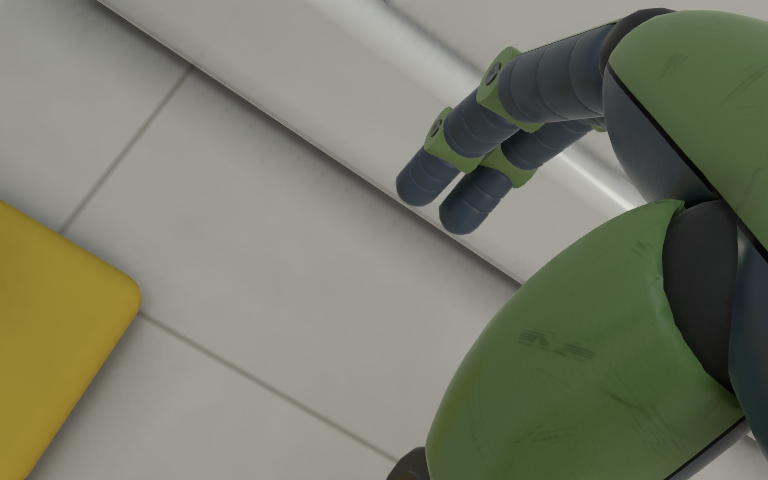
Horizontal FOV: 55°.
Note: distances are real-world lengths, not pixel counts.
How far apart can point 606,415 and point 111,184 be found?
43.1 cm

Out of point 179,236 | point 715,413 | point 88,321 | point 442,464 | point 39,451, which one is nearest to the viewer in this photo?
point 715,413

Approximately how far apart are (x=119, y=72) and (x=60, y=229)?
12.3cm

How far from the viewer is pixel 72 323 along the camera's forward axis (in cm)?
38.3

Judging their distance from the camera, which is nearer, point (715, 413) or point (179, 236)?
point (715, 413)

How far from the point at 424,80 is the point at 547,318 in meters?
0.378

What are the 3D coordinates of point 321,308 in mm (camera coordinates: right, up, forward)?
(-42, -46, 495)

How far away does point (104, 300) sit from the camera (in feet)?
1.297

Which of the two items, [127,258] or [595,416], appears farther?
[127,258]

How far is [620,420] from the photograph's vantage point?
80 millimetres

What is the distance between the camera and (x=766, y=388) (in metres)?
0.065

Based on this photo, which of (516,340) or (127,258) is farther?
(127,258)

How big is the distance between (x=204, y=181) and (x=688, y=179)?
437mm

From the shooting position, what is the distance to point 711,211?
0.080 meters

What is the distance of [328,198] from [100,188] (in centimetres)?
15.7

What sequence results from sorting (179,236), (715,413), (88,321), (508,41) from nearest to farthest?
(715,413) → (88,321) → (508,41) → (179,236)

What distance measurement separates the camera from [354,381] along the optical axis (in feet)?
1.592

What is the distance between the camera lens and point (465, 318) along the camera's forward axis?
549 millimetres

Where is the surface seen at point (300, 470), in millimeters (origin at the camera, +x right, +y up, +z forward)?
(-51, -140, 445)

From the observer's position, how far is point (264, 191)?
51.1cm

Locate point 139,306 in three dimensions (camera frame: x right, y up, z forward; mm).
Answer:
(-140, -38, 418)

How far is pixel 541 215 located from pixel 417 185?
0.984ft

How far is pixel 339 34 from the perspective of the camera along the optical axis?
441 mm
